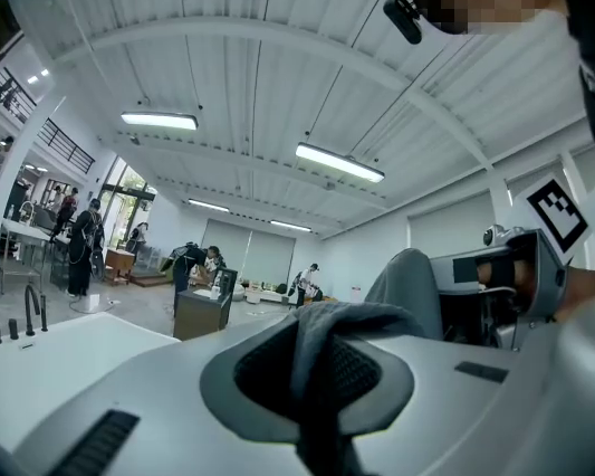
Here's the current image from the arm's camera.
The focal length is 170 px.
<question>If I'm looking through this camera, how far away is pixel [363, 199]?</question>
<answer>2970 mm</answer>
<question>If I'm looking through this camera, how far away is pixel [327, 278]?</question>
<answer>5103 mm</answer>
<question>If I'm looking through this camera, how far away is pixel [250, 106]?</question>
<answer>1633 mm</answer>
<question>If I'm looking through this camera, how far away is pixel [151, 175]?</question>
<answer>3492 mm</answer>
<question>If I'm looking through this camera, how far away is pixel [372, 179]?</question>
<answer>2061 mm</answer>
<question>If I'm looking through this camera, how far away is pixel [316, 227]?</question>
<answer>4918 mm</answer>
